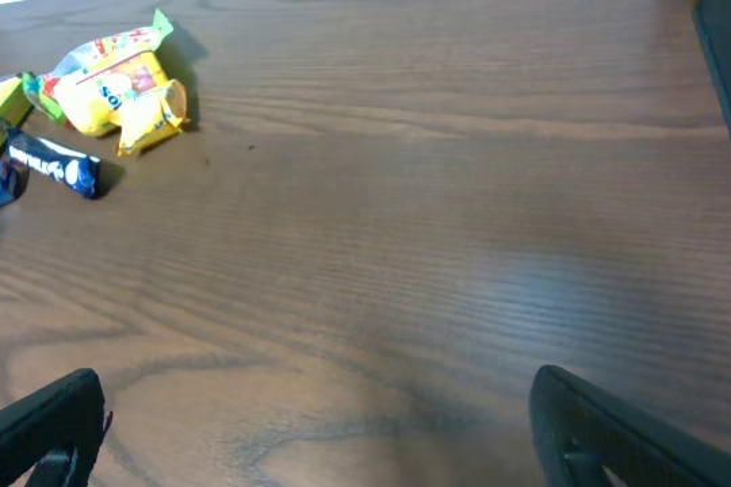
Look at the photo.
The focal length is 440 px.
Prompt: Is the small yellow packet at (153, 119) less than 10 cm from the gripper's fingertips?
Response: nope

